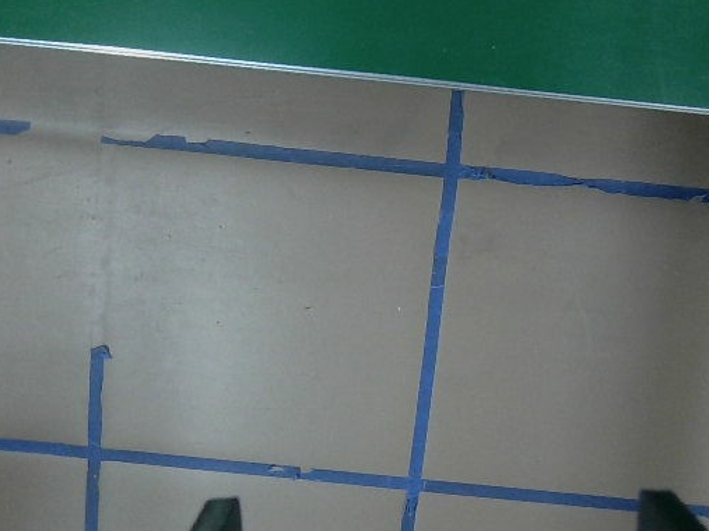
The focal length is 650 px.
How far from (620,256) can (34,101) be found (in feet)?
1.429

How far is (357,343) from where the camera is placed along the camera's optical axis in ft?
1.588

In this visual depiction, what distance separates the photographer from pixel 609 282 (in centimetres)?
46.8

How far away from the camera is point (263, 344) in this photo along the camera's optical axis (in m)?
0.488

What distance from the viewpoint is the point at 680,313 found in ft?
1.534

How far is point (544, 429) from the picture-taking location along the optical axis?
0.485 metres

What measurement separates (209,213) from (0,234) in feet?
0.506

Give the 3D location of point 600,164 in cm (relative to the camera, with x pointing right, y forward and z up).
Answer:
(17.7, 45.6, 7.3)

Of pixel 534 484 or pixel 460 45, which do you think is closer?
pixel 460 45

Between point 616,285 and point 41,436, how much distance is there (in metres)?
0.450

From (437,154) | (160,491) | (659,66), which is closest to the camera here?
(659,66)

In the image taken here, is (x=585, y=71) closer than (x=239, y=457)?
Yes

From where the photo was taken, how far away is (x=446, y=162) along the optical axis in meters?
0.463

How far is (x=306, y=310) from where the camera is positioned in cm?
48.3

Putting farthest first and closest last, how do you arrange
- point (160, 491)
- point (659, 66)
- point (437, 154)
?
point (160, 491)
point (437, 154)
point (659, 66)

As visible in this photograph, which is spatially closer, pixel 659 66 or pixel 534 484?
pixel 659 66

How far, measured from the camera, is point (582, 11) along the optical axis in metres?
0.376

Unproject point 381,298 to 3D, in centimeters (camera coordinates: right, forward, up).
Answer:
(2.0, 47.8, -2.4)

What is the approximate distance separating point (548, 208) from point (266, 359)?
0.777 feet

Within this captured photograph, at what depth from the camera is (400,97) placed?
0.458m

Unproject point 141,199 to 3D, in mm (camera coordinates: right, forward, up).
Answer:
(-154, 478, 48)

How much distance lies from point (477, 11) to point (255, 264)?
0.759 feet

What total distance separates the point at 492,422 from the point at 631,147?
0.745ft
